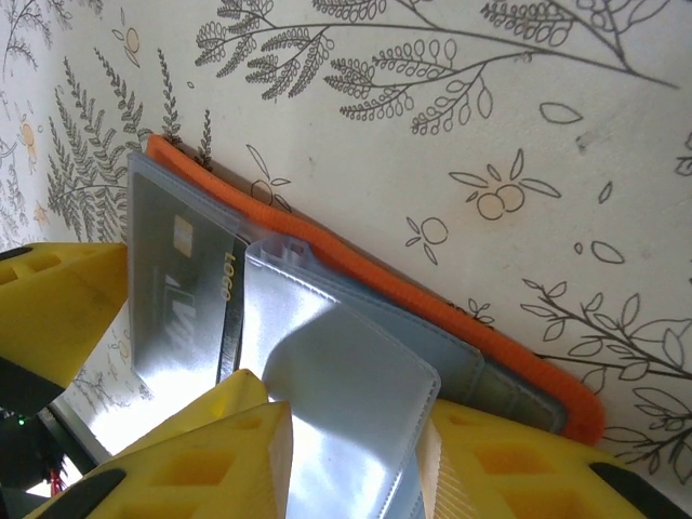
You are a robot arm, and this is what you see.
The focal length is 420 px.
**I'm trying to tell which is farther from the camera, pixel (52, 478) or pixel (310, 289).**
Pixel (52, 478).

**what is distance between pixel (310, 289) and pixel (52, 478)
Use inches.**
15.3 in.

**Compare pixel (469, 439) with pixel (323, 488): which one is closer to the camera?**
Pixel (469, 439).

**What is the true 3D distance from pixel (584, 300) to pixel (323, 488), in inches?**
3.3 in.

